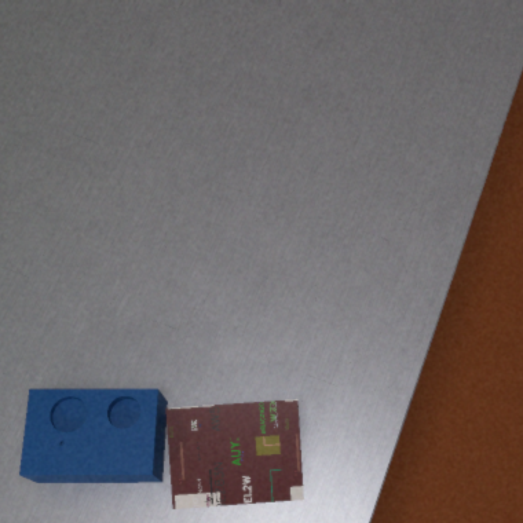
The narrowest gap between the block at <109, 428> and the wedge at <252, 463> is 0.6 cm.
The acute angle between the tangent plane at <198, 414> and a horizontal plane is 20 deg.
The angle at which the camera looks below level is 66 deg.
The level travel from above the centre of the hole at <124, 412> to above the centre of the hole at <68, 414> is 5.9 cm.
